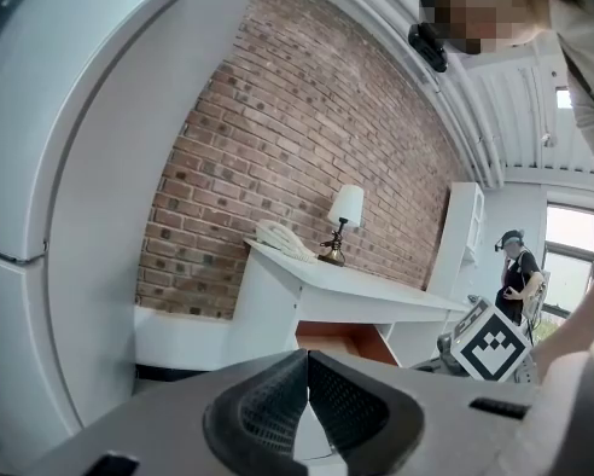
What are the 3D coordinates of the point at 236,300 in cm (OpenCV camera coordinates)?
(-27.8, 27.6, 76.9)

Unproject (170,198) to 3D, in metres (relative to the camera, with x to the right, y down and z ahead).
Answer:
(-0.479, -0.160, 0.624)

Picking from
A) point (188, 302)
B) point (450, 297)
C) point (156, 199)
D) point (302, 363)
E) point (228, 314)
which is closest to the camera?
point (302, 363)

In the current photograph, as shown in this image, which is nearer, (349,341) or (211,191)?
(349,341)

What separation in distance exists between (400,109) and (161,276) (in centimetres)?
180.1

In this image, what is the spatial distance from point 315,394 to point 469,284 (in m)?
2.497

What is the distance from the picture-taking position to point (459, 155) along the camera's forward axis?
5.667ft

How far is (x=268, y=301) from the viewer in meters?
0.404

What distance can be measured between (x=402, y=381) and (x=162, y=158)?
2.383 feet

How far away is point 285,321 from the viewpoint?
1.013 feet

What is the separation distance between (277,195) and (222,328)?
643 mm

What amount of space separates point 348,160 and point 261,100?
1.743 ft

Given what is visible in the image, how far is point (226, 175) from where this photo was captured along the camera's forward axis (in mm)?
711

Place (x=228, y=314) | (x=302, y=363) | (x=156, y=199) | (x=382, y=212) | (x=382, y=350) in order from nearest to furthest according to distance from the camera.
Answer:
(x=302, y=363), (x=382, y=350), (x=156, y=199), (x=228, y=314), (x=382, y=212)

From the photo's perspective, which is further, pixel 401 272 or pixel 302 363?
pixel 401 272

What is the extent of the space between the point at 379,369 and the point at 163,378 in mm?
998

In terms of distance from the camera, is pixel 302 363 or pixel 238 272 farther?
pixel 238 272

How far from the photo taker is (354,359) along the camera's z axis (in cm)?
8.3

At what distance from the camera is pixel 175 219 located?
0.639m

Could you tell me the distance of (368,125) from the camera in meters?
1.012

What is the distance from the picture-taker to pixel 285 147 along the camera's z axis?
807 mm

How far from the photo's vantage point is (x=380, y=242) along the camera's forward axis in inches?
45.70

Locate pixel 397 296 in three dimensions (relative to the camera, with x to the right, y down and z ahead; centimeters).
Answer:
(21.8, 12.3, 34.8)
